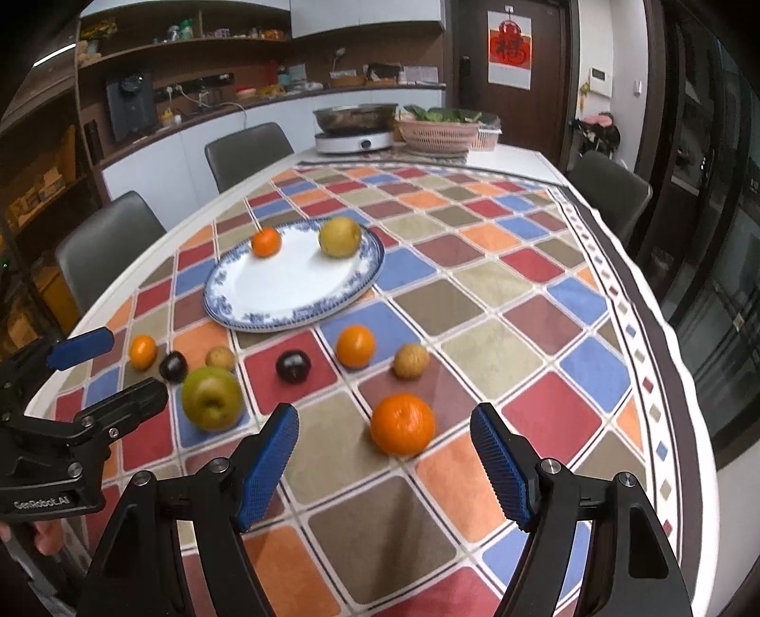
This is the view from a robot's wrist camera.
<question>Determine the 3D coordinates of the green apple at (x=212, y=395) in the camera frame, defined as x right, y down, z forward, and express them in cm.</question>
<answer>-11.4, 4.5, 16.7</answer>
